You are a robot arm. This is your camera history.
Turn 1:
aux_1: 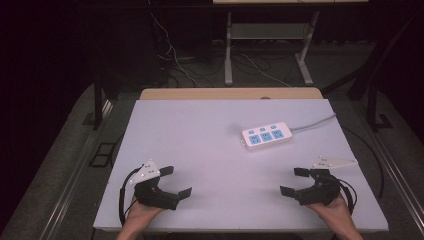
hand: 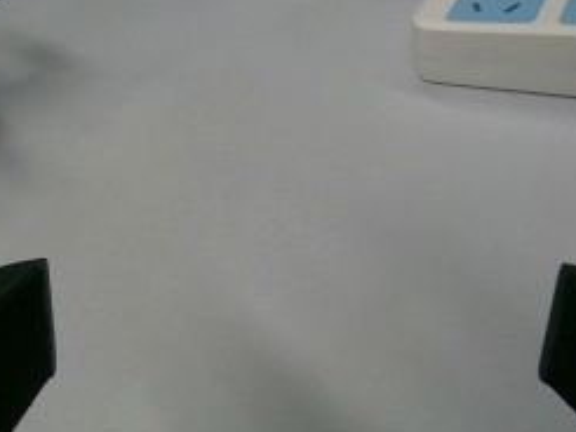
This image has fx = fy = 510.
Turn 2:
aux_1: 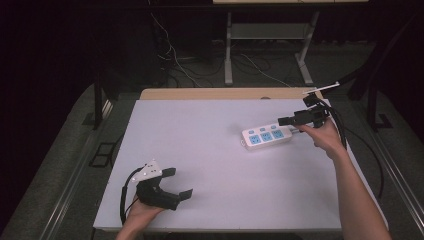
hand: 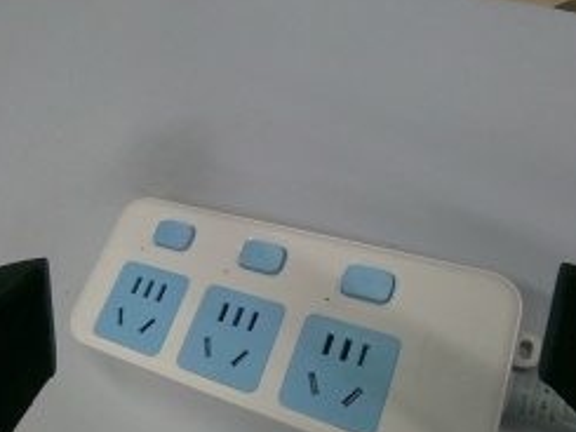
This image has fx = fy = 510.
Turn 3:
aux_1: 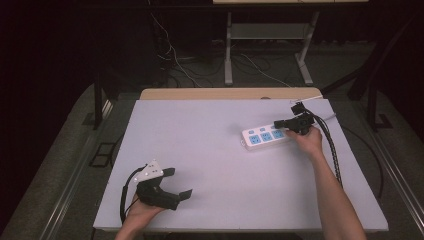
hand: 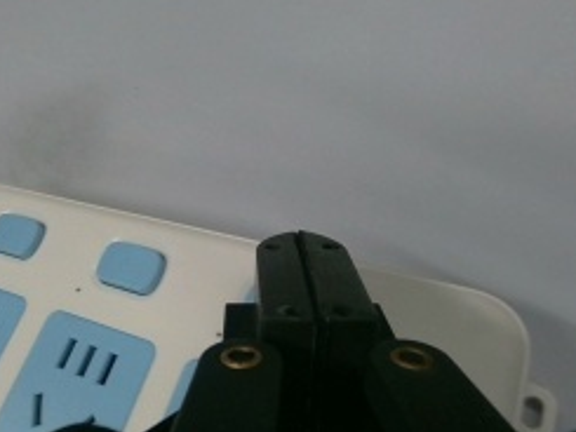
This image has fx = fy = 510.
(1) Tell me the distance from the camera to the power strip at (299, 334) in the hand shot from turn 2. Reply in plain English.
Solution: 7 in or so.
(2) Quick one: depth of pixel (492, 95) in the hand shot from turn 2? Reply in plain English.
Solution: Close to 9 in.
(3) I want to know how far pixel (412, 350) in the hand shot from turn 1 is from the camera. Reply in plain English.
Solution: Its depth is about 6 in.
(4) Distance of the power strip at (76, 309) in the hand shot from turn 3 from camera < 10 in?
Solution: yes
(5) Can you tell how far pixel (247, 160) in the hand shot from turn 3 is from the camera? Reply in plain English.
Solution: Somewhere near 7 in.
